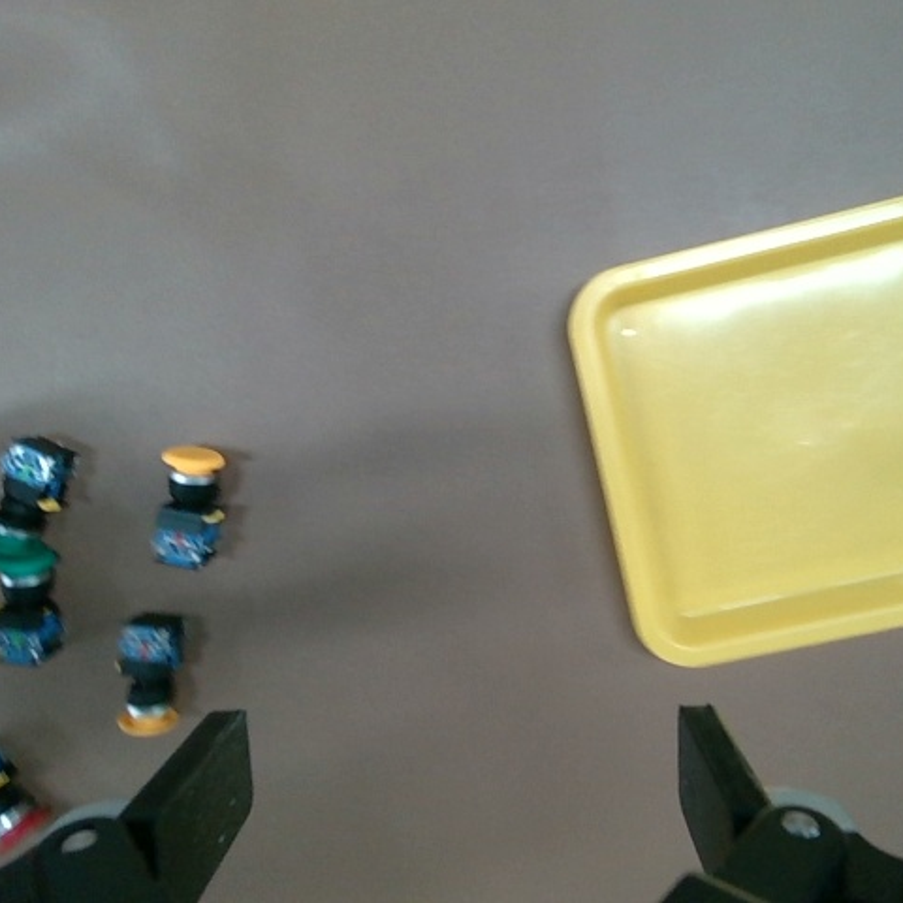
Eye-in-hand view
**Question:** Laying a cloth over one half of the frame, left or right, which half leaves the yellow tray at (849, 409) covered?
**Answer:** Right.

**Question:** A puck slides from the yellow tray at (849, 409) horizontally toward the right border of the image. Will it go over the image's central vertical line?
**Answer:** No.

**Question:** Is 'go left' good advice for getting the gripper to the yellow button at (189, 459), judging by the camera view?
**Answer:** Yes.

